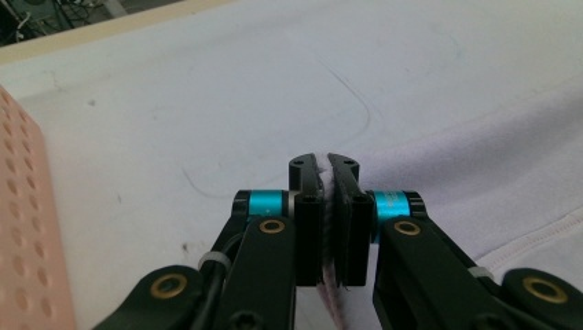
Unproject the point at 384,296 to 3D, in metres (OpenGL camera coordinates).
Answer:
(0.022, -0.032, -0.072)

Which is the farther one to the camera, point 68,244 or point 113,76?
point 113,76

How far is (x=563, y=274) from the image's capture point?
0.16 metres

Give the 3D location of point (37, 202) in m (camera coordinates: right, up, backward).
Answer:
(-0.141, -0.021, -0.164)

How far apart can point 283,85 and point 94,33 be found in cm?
22.4

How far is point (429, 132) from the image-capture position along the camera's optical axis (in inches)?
8.71

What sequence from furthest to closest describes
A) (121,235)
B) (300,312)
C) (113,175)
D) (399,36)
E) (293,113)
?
(399,36) → (293,113) → (113,175) → (121,235) → (300,312)

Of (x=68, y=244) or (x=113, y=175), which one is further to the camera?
(x=113, y=175)

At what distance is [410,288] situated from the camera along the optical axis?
0.06 metres

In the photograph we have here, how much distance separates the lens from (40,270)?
0.14 metres

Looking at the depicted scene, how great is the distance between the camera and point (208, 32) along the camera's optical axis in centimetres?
29.8

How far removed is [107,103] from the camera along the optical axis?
23.8cm

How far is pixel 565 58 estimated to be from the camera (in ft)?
0.91

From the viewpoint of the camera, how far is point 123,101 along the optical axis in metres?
0.24

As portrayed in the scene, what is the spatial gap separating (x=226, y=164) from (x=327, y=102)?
0.10 m

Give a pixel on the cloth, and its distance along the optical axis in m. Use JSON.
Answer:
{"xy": [483, 171], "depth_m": 0.198}

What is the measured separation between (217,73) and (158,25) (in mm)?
107

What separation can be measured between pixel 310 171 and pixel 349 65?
0.20 metres
